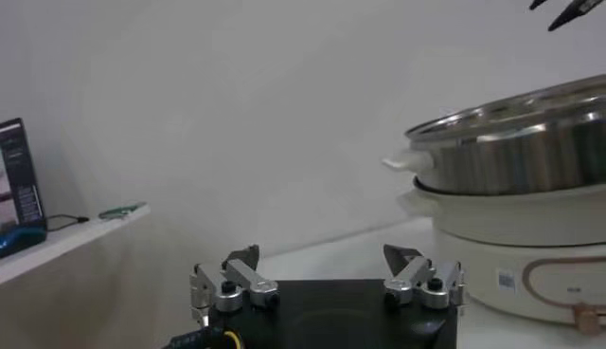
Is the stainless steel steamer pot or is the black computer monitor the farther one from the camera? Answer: the black computer monitor
